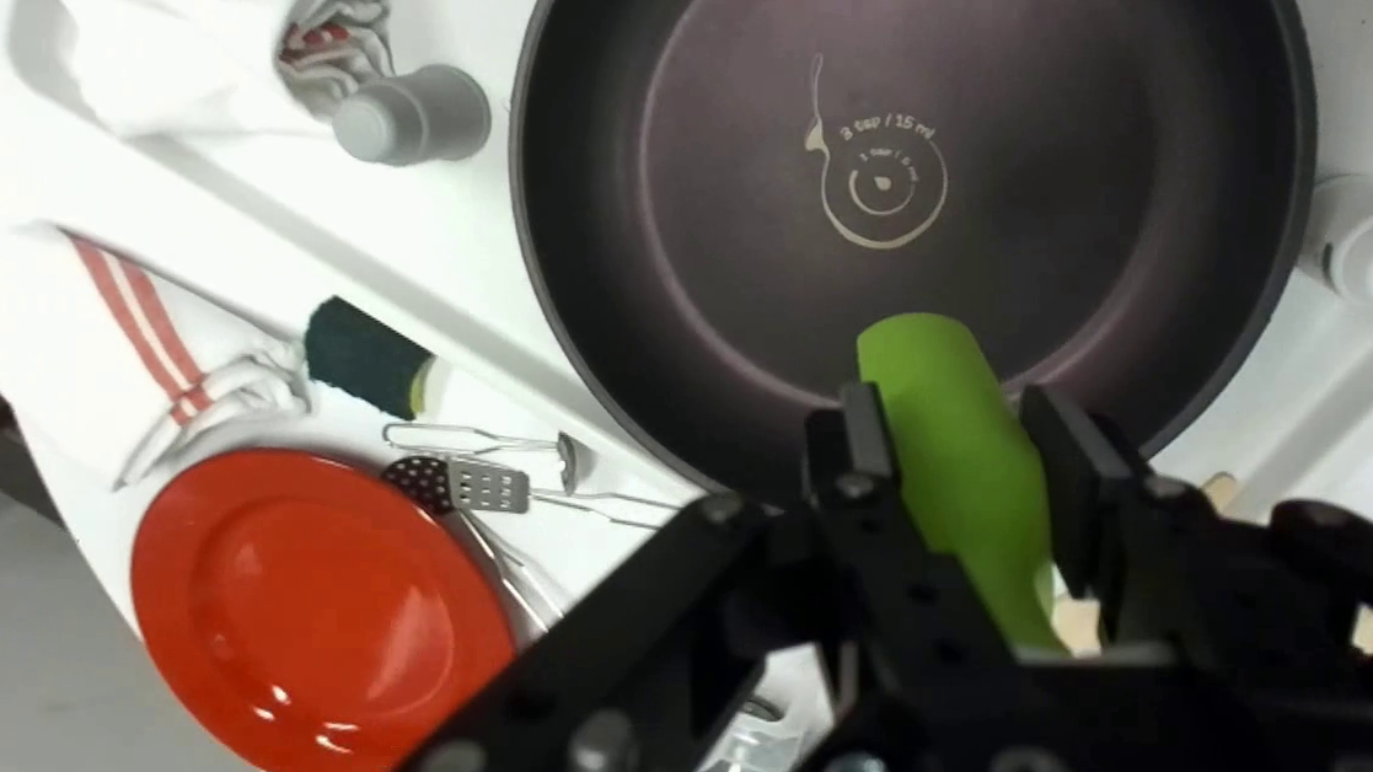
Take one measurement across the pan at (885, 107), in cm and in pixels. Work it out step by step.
True span ≈ 30.8 cm
Edge pixels: (515, 202), (1304, 202)
Span in pixels = 1304 - 515 = 789 px
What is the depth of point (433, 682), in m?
0.581
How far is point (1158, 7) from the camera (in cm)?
35.3
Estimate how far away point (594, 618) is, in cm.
9.9
